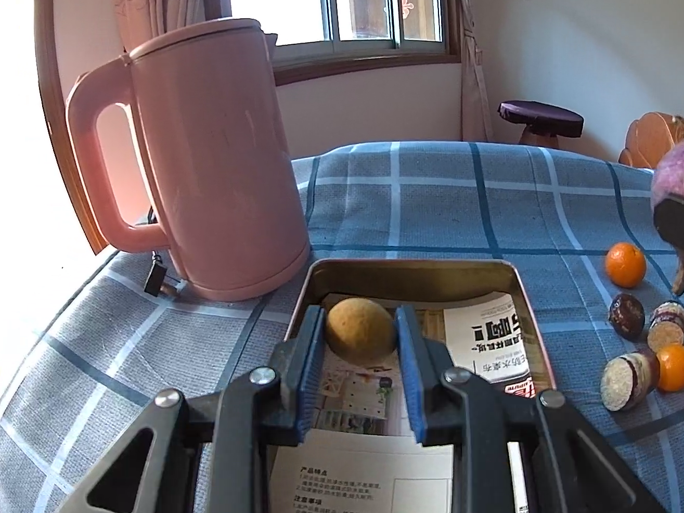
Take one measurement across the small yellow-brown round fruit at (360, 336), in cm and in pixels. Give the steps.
True size ~ 2.5 cm
Endpoints: (358, 367), (363, 298)
Apparent size = sqrt((363 - 358)**2 + (367 - 298)**2) = 69 px
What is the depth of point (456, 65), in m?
2.010
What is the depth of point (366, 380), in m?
0.194
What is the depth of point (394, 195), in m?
0.374
